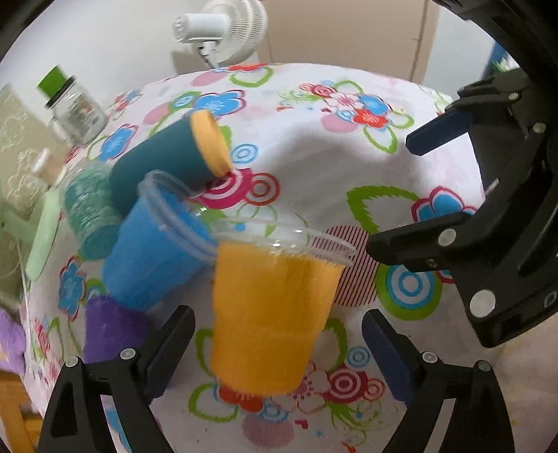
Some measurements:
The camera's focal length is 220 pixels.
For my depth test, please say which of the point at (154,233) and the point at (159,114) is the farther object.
the point at (159,114)
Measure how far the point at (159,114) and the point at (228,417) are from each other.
37 centimetres
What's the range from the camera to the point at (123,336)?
10 centimetres
